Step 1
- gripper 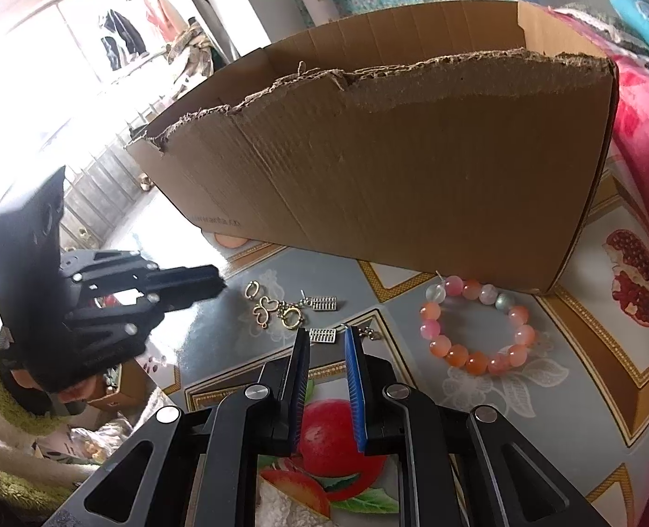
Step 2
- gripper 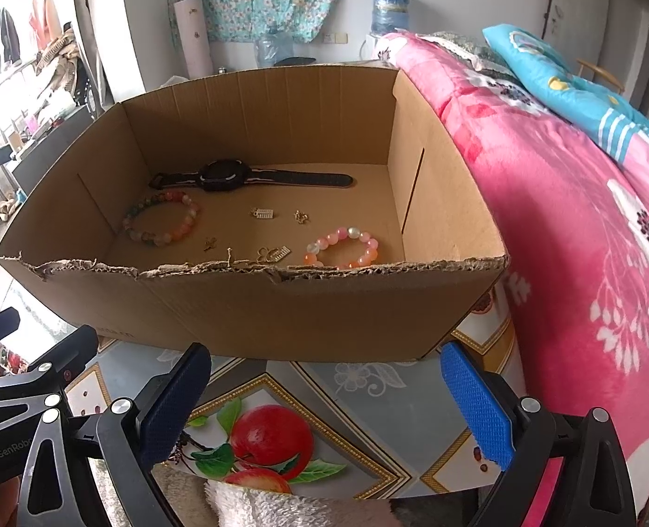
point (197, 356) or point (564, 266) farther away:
Point (564, 266)
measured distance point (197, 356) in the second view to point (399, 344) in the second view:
104 millimetres
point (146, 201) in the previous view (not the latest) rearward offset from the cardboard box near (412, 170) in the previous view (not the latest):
1822 millimetres
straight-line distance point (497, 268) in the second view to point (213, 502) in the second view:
202 millimetres
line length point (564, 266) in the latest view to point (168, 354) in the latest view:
347 millimetres
